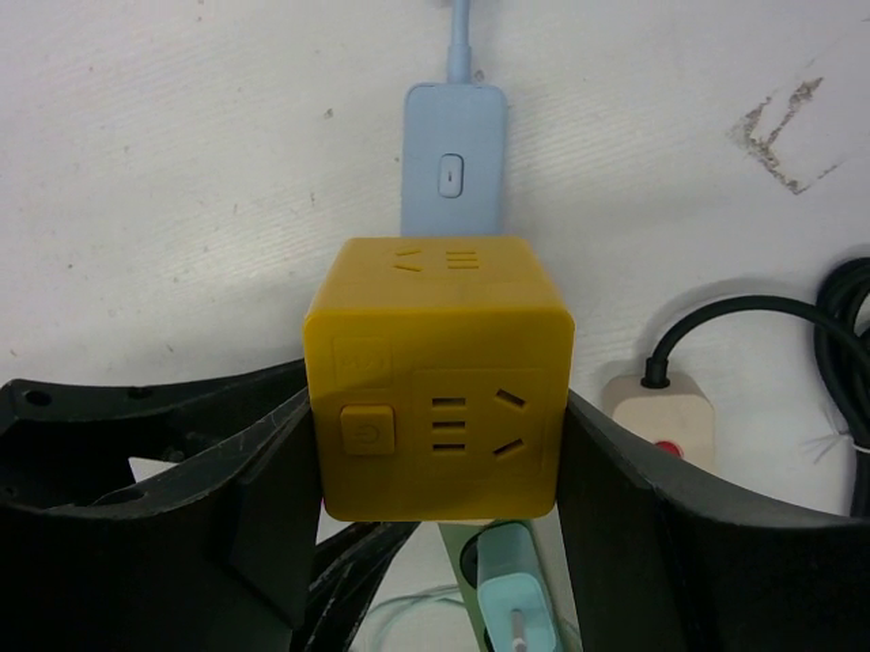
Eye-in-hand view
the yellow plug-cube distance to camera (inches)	4.5
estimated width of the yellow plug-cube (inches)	2.3
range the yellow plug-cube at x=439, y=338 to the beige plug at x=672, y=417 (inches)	6.7
